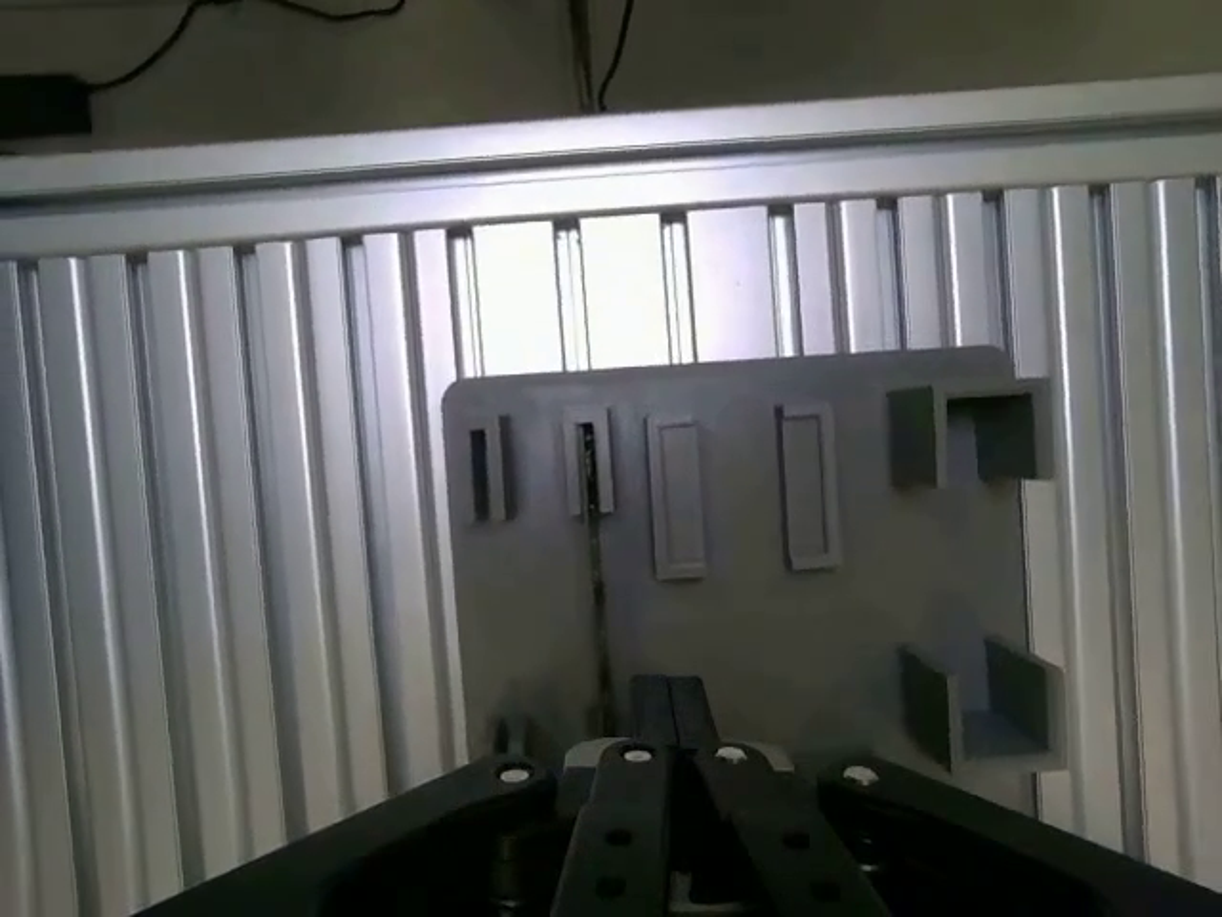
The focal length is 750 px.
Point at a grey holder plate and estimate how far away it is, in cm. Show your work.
Position in the image: (812, 553)
Endpoints: (457, 605), (1023, 576)
Span in pixels = sqrt((1023 - 457)^2 + (605 - 576)^2) = 567 px
Actual span: about 20.8 cm
Distance from the camera = focal length * actual span / span in pixels = 750 * 20.8 / 567 = 27.5 cm
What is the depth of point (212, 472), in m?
0.277
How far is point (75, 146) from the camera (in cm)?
111.3
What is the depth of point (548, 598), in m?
0.272
